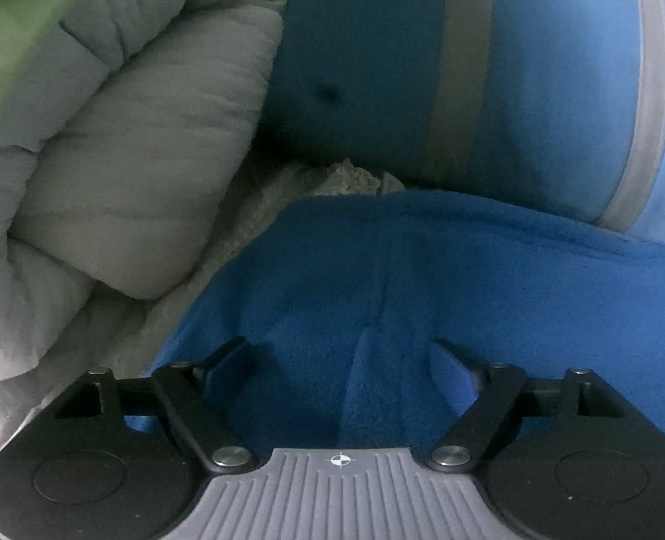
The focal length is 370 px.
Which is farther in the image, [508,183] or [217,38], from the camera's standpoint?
[508,183]

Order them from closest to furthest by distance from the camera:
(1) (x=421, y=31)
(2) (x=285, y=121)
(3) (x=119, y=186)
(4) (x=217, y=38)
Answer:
(3) (x=119, y=186) → (4) (x=217, y=38) → (1) (x=421, y=31) → (2) (x=285, y=121)

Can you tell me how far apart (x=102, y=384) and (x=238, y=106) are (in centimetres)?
21.4

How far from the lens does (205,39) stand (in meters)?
0.203

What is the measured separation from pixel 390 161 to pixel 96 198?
0.808 feet

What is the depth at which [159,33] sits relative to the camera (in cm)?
18.3

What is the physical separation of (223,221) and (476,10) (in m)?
0.282

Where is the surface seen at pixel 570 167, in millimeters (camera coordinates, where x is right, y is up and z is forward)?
(223, 95, 289)

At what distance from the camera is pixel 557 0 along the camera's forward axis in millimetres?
228

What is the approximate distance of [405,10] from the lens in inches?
10.18

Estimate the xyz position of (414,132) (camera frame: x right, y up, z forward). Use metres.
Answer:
(0.072, 0.120, 0.305)

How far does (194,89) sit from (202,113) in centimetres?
1.7

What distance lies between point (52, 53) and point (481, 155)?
0.330 m

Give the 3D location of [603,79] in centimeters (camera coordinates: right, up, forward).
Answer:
(25.0, 17.5, 24.1)

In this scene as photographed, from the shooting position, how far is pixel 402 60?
0.275 m

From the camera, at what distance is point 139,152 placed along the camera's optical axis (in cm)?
18.5

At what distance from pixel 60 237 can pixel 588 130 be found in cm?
41.2

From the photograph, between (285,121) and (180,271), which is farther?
(285,121)

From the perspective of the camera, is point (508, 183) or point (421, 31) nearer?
point (421, 31)

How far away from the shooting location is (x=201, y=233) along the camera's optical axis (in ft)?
0.789

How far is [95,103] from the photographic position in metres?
0.159

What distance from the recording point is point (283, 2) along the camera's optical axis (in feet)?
0.829

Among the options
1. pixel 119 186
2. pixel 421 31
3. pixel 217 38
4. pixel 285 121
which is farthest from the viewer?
pixel 285 121
